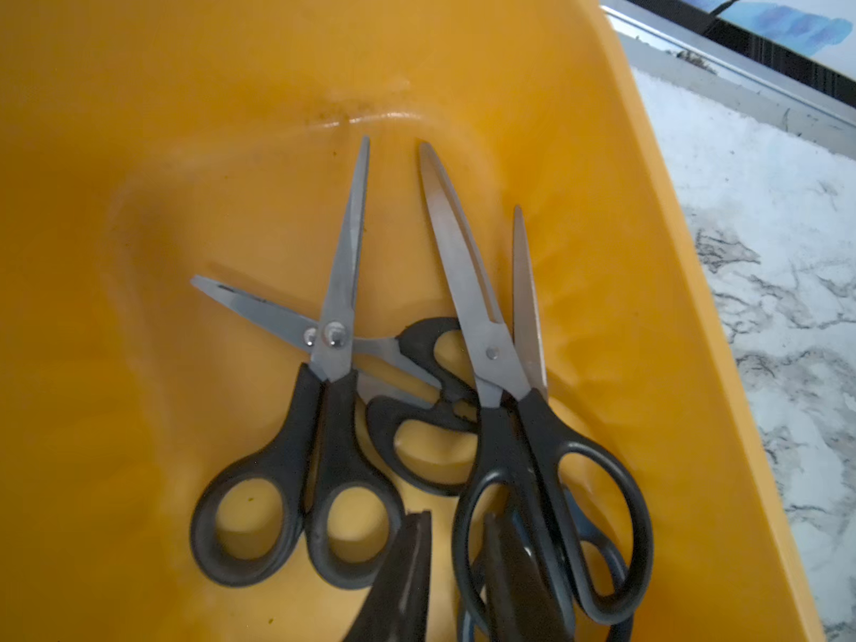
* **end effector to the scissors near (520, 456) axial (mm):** 24
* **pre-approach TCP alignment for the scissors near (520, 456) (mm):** right by 21 and up by 1
